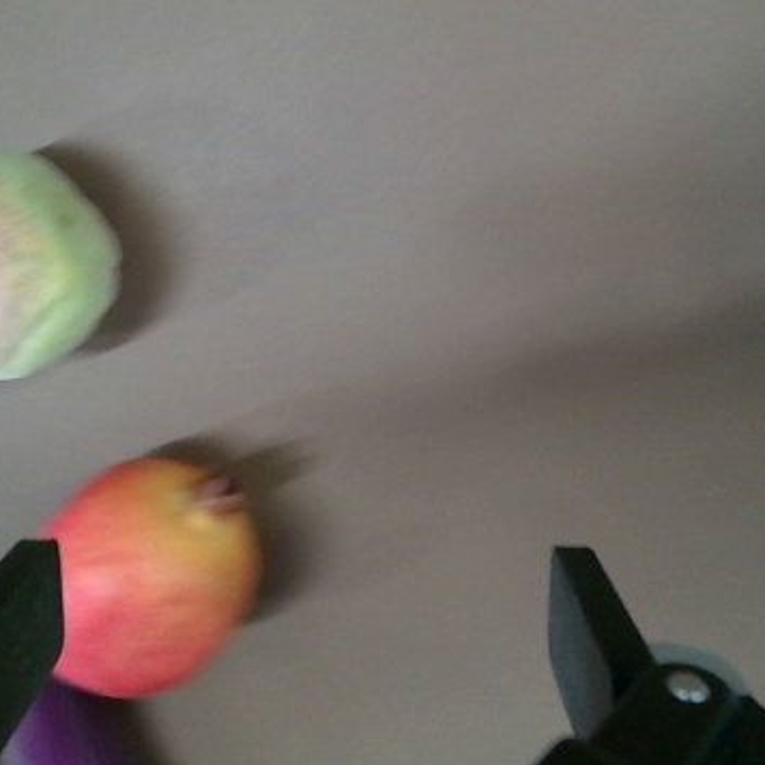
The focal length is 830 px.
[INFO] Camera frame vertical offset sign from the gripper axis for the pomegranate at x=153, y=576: Down.
